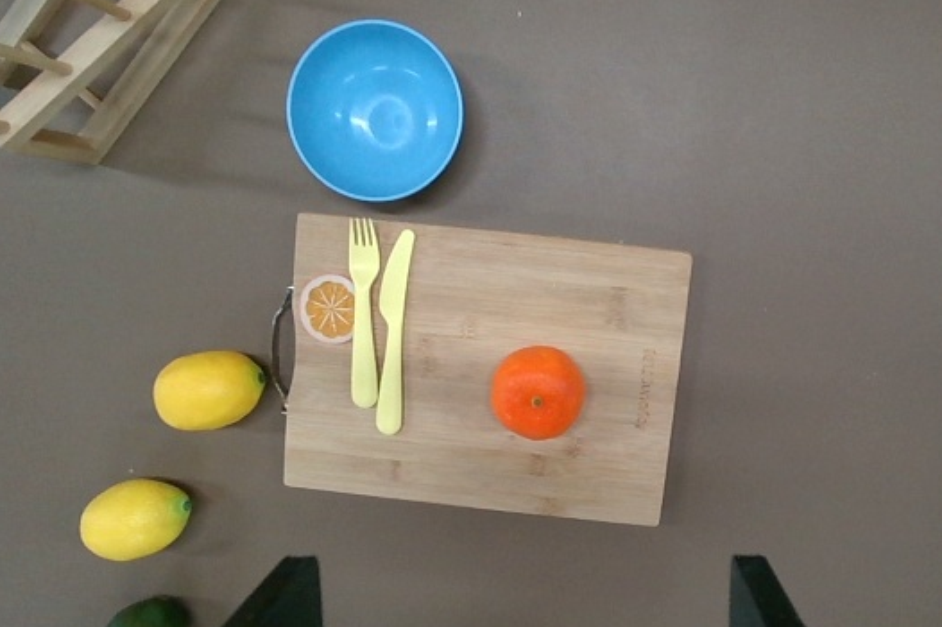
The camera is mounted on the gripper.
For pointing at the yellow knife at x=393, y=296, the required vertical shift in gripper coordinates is up.
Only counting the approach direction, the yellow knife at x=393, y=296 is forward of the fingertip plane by 41 cm.
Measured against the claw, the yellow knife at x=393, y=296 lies left.
